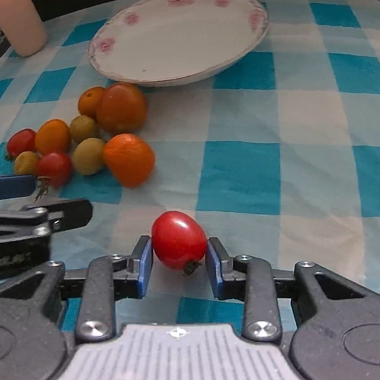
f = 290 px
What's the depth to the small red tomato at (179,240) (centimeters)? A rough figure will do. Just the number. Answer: 13
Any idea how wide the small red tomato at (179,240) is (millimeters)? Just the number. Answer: 30
